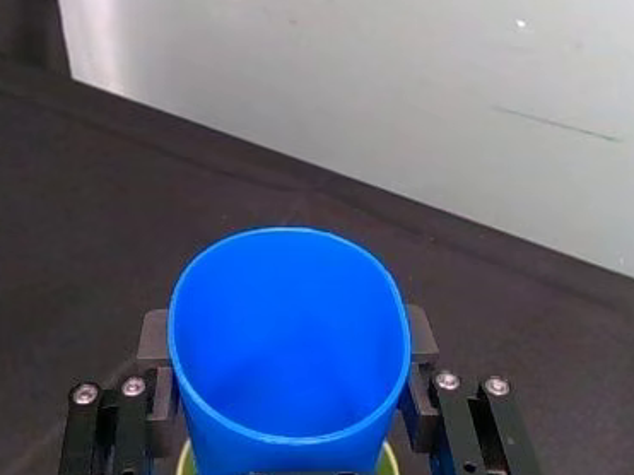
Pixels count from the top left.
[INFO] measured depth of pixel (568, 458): 31.8 centimetres
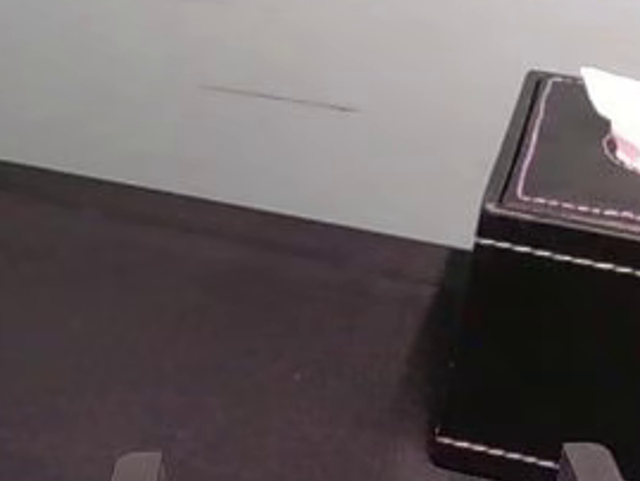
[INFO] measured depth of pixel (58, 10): 72.6 centimetres
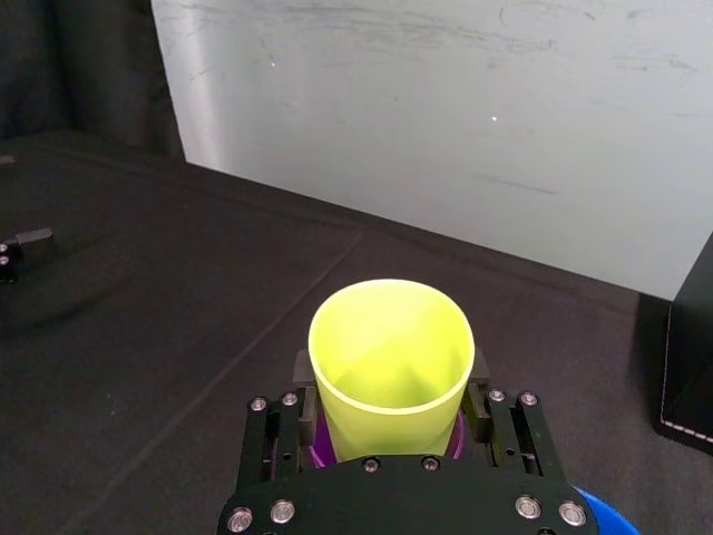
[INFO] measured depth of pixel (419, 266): 39.9 centimetres
